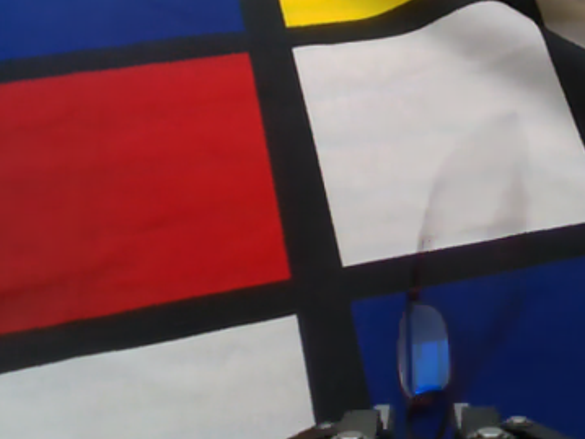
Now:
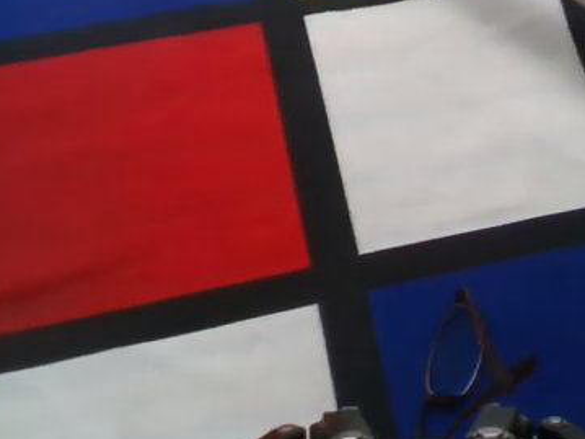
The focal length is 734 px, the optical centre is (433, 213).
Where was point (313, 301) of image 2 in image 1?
[292, 311]
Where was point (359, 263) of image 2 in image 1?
[342, 275]
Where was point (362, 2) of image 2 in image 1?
[349, 37]
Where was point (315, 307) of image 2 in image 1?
[294, 318]
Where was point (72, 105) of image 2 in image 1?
[56, 123]
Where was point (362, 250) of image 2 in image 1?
[346, 263]
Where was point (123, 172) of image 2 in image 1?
[103, 185]
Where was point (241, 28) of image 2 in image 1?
[228, 58]
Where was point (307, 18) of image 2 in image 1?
[295, 50]
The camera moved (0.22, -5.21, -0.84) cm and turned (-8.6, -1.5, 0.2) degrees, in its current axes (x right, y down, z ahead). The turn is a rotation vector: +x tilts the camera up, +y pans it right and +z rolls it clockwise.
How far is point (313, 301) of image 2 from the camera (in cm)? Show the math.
Match in image 1: (292, 311)
Lens distortion: small
Without the rotation = (292, 311) rotated by (8.6, 1.5, -0.2) degrees = (313, 200)
Parallax in y = 200 - 301 = -101 px
Pixels from centre = 200 - 213 = -13 px
Depth = (focal length * move down - pixels from centre * move ahead) / parallax = (734 * (-5.21) - (-13) * (-0.84)) / (-101) = (-3824.14 - 10.92) / (-101) = -3835.06 / (-101) = 38.0 cm
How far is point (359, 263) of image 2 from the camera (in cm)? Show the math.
Match in image 1: (342, 275)
Lens distortion: small
Without the rotation = (342, 275) rotated by (8.6, 1.5, -0.2) degrees = (362, 165)
Parallax in y = 165 - 263 = -98 px
Pixels from centre = 165 - 213 = -48 px
Depth = (focal length * move down - pixels from centre * move ahead) / parallax = (734 * (-5.21) - (-48) * (-0.84)) / (-98) = (-3824.14 - 40.32) / (-98) = -3864.46 / (-98) = 39.4 cm
